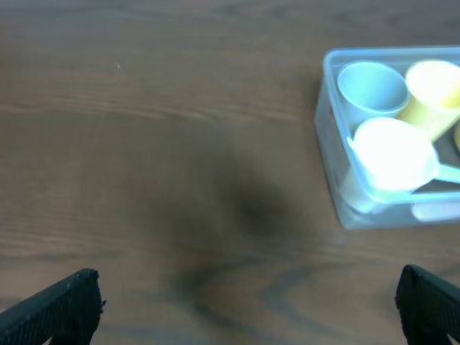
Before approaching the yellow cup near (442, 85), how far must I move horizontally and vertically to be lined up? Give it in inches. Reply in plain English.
The planar move that aligns the end effector with the yellow cup near (442, 85) is 9.0 inches to the right and 0.2 inches up.

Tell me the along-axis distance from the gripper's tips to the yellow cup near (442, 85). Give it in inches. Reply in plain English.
Projected onto the approach axis, the distance from the fingertips to the yellow cup near (442, 85) comes to 11.6 inches.

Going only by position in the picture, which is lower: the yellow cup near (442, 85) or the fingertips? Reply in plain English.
The fingertips are lower in the picture.

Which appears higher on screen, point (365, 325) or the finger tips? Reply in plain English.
The finger tips are higher in the 2D image.

